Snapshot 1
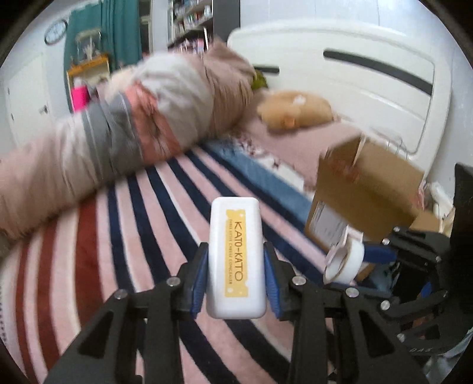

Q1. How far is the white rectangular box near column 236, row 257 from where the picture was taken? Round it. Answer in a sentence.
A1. The camera sees the white rectangular box near column 236, row 257 at a depth of 4 inches.

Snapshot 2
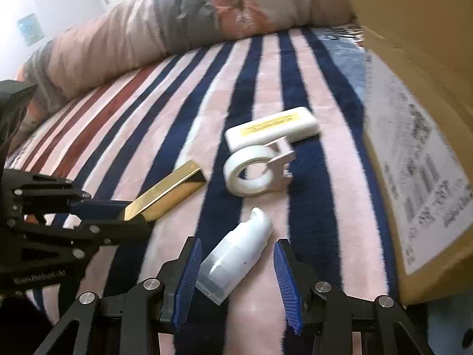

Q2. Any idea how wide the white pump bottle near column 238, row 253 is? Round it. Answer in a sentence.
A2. The width of the white pump bottle near column 238, row 253 is 1 inch.

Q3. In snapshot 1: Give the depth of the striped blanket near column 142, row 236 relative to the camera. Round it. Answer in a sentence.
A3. From the lens, the striped blanket near column 142, row 236 is about 13 inches away.

